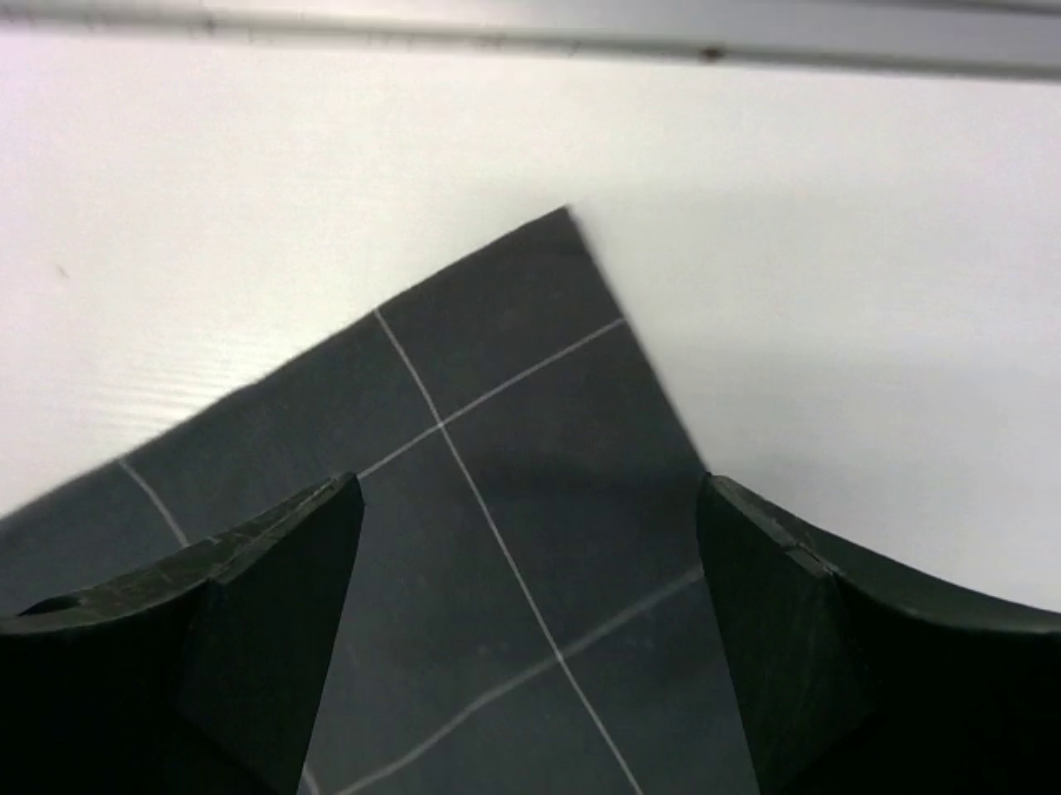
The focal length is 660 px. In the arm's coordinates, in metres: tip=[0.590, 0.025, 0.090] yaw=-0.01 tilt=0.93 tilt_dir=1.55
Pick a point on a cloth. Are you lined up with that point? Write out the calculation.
Cloth: at (513, 381)
Spot straight below the gripper: (528, 472)
Error right in the picture ≈ -0.005 m
Error up in the picture ≈ 0.031 m
Picture right, in the arm's axes = (cos(yaw), sin(yaw)) = (cos(-0.01), sin(-0.01)) = (1.000, -0.010)
Picture up, in the arm's axes = (-sin(yaw), cos(yaw)) = (0.010, 1.000)
Move = error right × picture right + error up × picture up = -0.005 × (1.000, -0.010) + 0.031 × (0.010, 1.000) = (-0.005, 0.031) m
New position = tip + move = (0.590, 0.025) + (-0.005, 0.031) = (0.585, 0.056) m
Length of the move = √((-0.005)² + 0.031²) = 0.031 m
Lined up (within 0.02 m)? 0.031 ≥ 0.02, so no
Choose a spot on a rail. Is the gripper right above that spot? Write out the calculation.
Rail: at (496, 25)
Spot straight below the gripper: (528, 472)
Error right in the picture ≈ -0.011 m
Error up in the picture ≈ 0.169 m
Picture right, in the arm's axes = (cos(yaw), sin(yaw)) = (cos(-0.01), sin(-0.01)) = (1.000, -0.010)
Picture up, in the arm's axes = (-sin(yaw), cos(yaw)) = (0.010, 1.000)
Move = error right × picture right + error up × picture up = -0.011 × (1.000, -0.010) + 0.169 × (0.010, 1.000) = (-0.009, 0.169) m
New position = tip + move = (0.590, 0.025) + (-0.009, 0.169) = (0.581, 0.194) m
Length of the move = √((-0.009)² + 0.169²) = 0.169 m
Lined up (within 0.02 m)? 0.169 ≥ 0.02, so no
